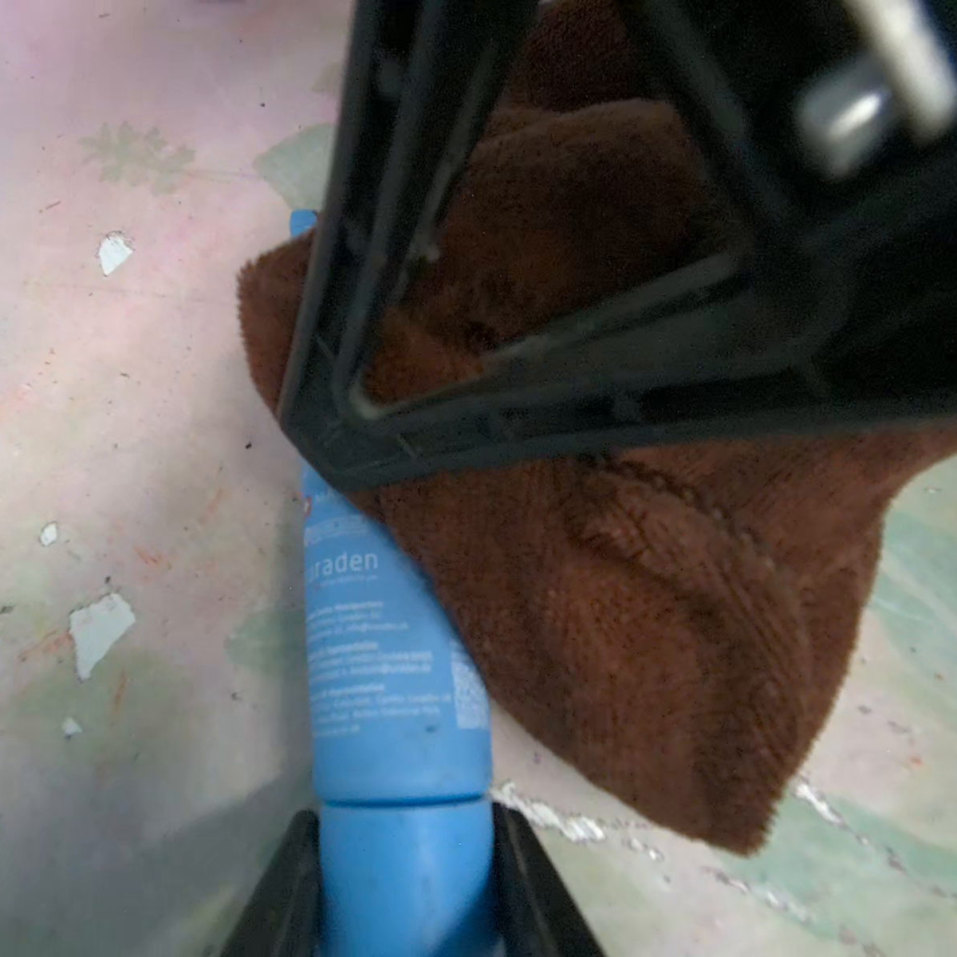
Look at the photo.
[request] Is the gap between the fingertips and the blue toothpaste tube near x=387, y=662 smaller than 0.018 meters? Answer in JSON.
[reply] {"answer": false}
